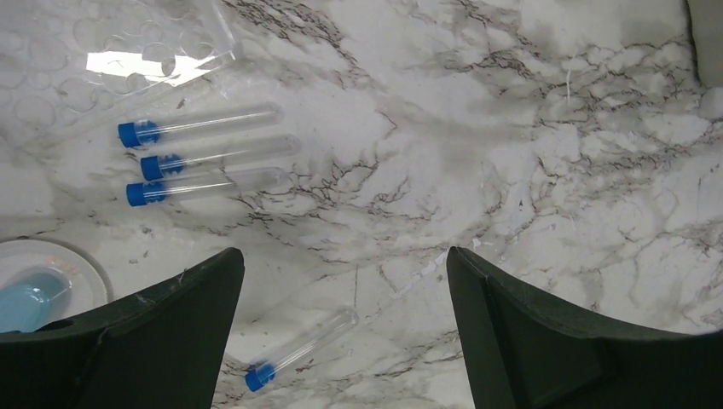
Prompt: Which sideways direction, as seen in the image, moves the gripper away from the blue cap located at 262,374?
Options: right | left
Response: right

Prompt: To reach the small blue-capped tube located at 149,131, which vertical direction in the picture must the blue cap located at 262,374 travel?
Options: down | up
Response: up

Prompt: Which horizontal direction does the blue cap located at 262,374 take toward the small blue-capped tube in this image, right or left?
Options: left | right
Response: left

